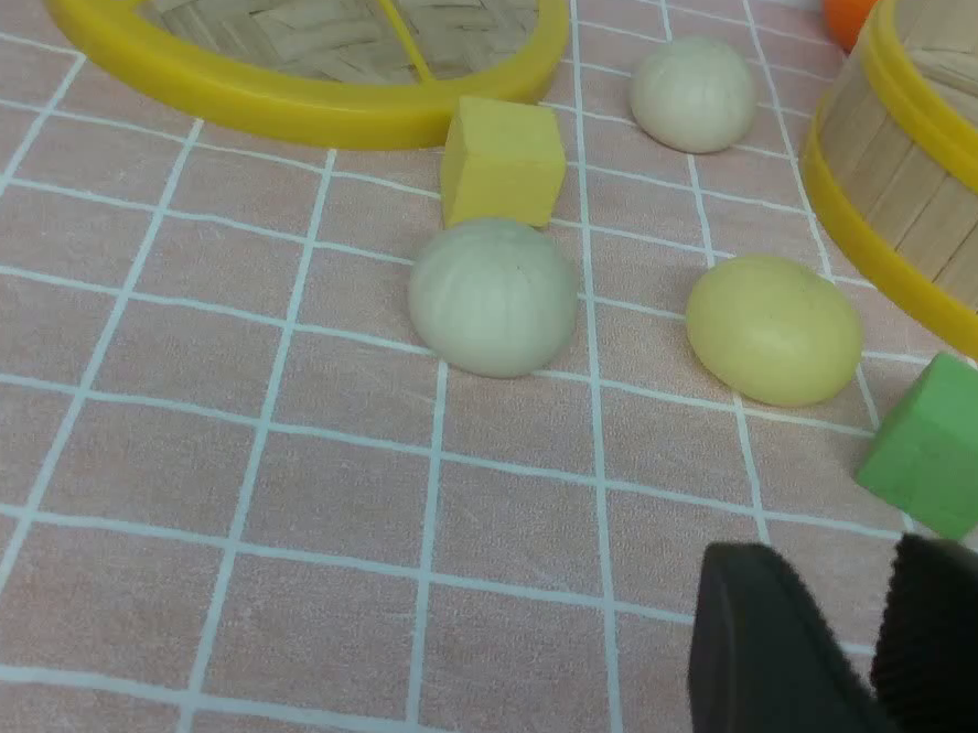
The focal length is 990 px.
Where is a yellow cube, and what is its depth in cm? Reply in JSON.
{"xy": [502, 162], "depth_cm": 33.3}
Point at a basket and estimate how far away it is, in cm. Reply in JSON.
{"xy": [977, 153], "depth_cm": 34.3}
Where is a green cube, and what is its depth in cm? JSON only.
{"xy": [947, 462], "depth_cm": 29.2}
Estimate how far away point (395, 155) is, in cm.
37.9
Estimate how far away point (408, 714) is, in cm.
23.1
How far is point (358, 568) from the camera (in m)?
0.254
